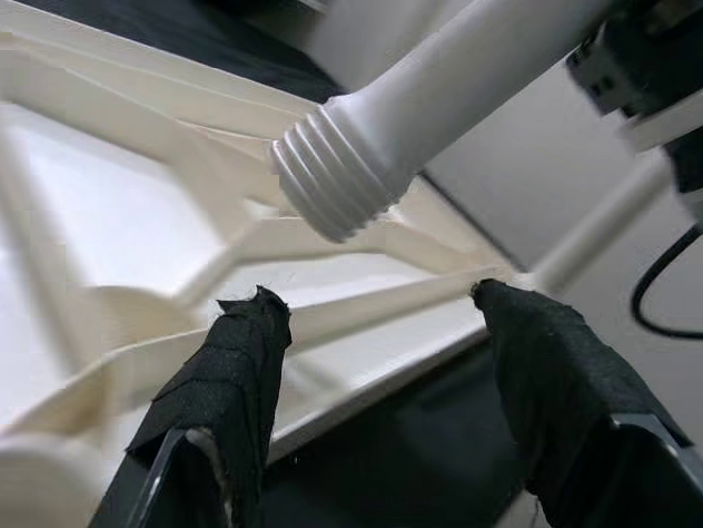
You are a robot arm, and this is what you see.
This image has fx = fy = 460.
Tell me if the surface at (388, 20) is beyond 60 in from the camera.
nope
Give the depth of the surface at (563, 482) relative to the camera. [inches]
I'd estimate 2.6 in.
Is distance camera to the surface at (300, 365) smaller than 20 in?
yep
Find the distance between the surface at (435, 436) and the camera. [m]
Estimated at 0.262 m.
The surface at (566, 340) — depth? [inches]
2.9 in, roughly.
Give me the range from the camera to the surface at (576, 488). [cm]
It's about 6.5 cm away.
